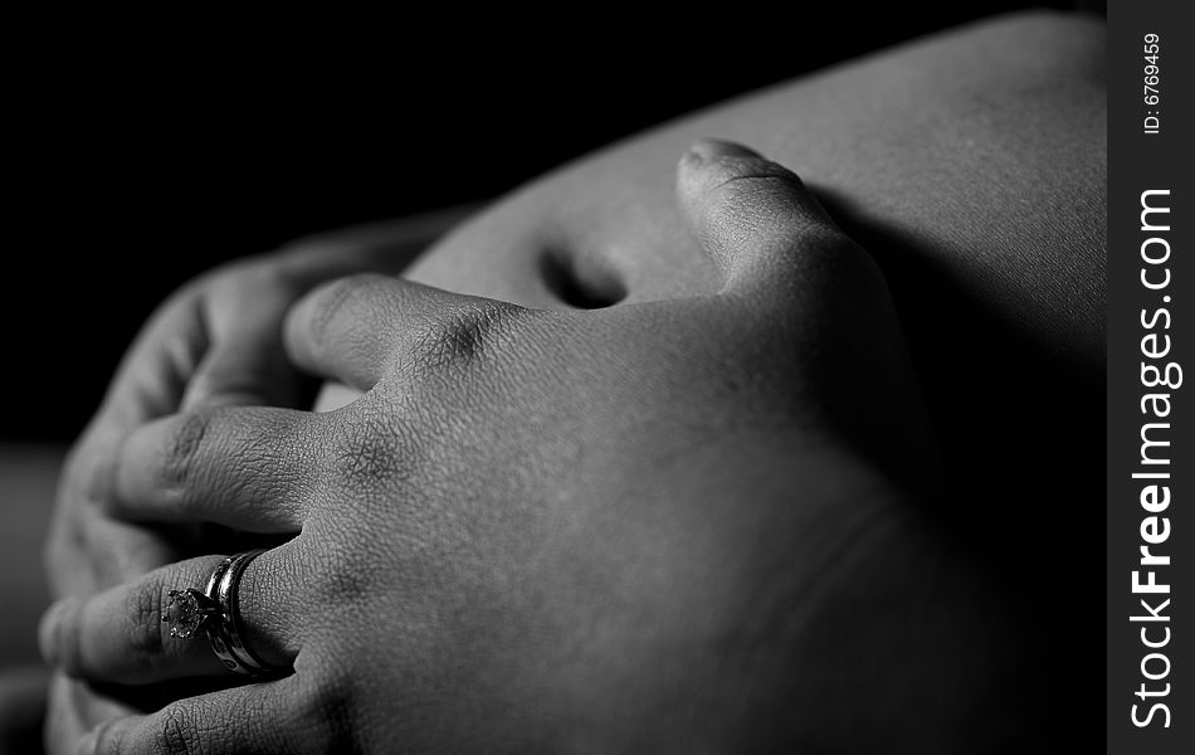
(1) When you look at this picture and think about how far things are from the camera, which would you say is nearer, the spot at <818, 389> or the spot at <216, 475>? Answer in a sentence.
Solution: Looking at the spot at <818, 389> and the spot at <216, 475>, the camera sits closer to the spot at <818, 389>.
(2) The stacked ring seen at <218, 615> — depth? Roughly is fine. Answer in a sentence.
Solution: The image puts the stacked ring seen at <218, 615> at a depth of 27cm.
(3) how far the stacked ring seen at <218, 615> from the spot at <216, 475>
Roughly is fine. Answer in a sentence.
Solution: The distance from the stacked ring seen at <218, 615> to the spot at <216, 475> is 3cm.
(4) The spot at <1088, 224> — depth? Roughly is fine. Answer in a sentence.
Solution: The camera sees the spot at <1088, 224> at a depth of 29cm.
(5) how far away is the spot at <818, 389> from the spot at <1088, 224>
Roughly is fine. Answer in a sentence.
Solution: The spot at <1088, 224> and the spot at <818, 389> are 8cm apart.
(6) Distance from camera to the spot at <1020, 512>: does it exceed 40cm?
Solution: No.
